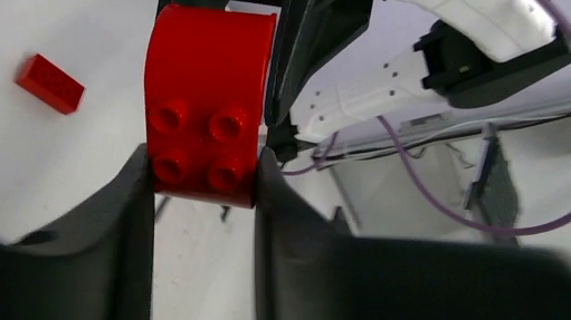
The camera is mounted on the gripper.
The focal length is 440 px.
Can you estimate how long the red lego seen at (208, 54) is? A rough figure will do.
5 cm
